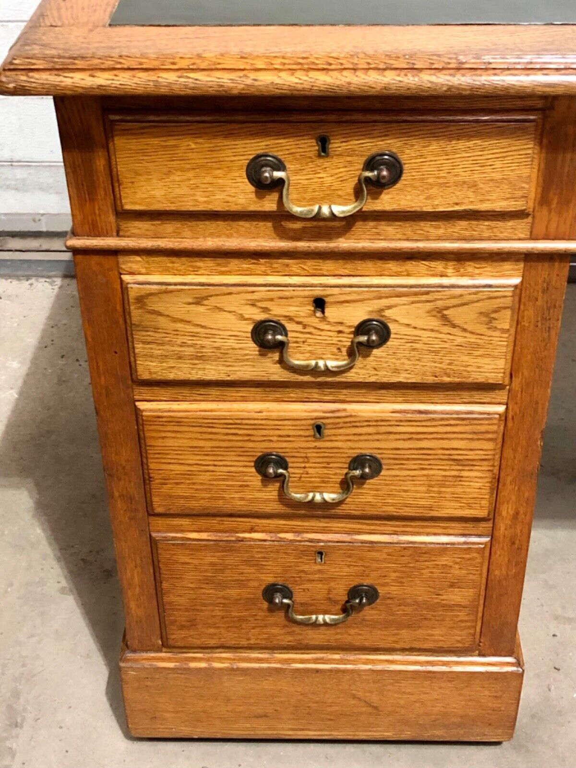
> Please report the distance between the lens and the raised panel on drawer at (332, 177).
107.9 centimetres
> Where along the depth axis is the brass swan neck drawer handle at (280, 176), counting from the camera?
107.1 centimetres
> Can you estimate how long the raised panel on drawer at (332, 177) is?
32.2 centimetres
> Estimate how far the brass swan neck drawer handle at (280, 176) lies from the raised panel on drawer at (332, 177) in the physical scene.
4.1 centimetres
